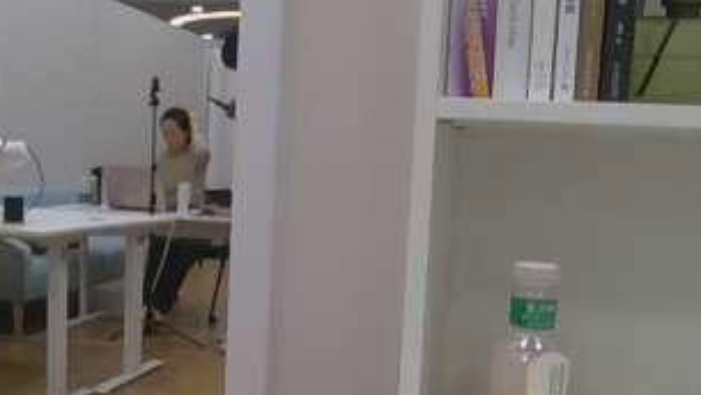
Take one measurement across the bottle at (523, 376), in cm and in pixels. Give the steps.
Real size ≈ 6.4 cm
Endpoints: (493, 374), (567, 379)
Size in pixels = √((567 − 493)² + (379 − 374)²) = 74 px
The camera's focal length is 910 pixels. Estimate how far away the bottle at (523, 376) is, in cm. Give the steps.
Distance from the camera = focal length × real size ÷ size in pixels = 910 × 6.4 ÷ 74 = 78.7 cm
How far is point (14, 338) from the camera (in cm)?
485.5
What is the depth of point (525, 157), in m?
1.001
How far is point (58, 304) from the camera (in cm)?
345.0
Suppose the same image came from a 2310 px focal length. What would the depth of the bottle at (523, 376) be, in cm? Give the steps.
Distance from the camera = focal length × real size ÷ size in pixels = 2310 × 6.4 ÷ 74 = 199.8 cm
